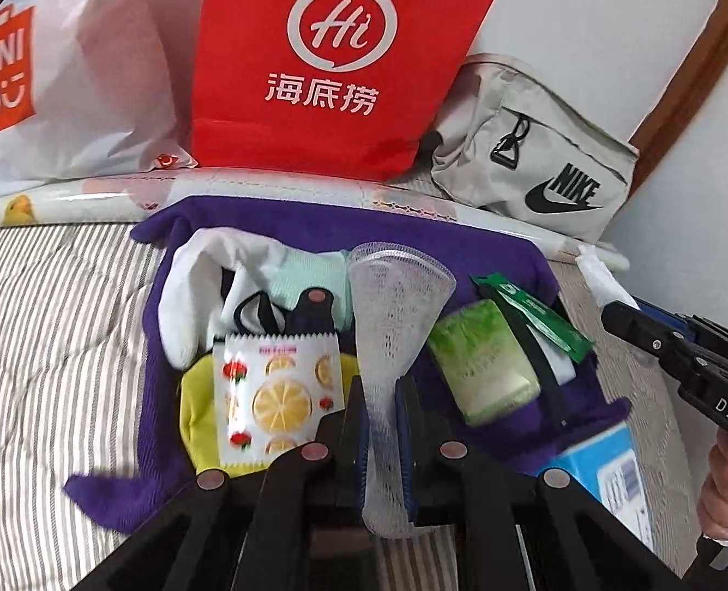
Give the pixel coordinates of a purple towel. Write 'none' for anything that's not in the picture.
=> (332,227)
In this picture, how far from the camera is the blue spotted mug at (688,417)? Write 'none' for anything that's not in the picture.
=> none
